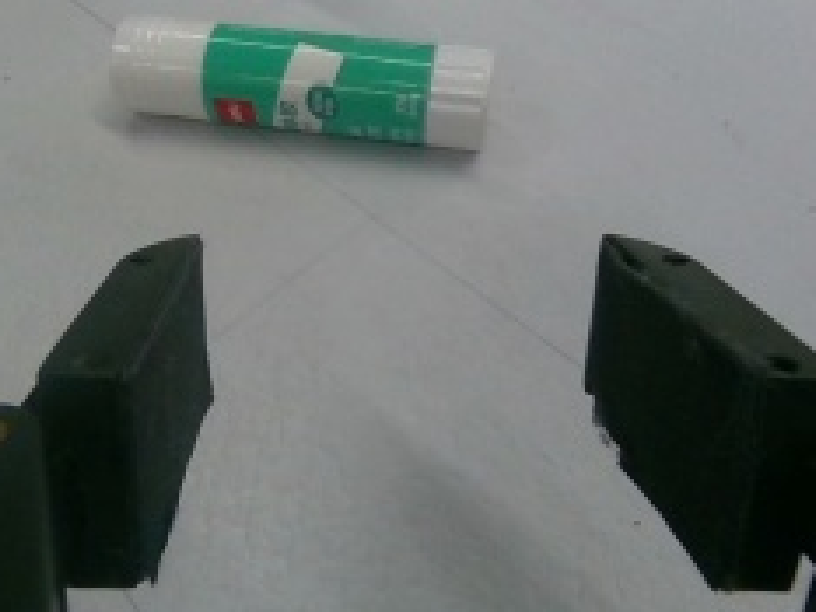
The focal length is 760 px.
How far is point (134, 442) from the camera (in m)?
0.071
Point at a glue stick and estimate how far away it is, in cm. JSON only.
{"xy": [232, 75], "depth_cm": 18.8}
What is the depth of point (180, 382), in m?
0.088
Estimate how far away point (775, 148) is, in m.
0.193
